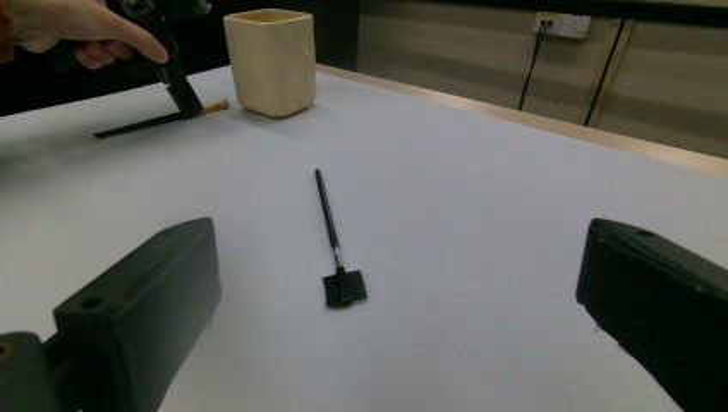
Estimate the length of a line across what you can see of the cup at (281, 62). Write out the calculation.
Actual size ≈ 9.7 cm
Edge pixels: (233, 67), (315, 59)
Size in the image = sqrt((315 - 233)^2 + (67 - 59)^2) = 82 px
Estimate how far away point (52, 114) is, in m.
0.47
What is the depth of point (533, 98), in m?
1.44
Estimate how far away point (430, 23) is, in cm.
153.6
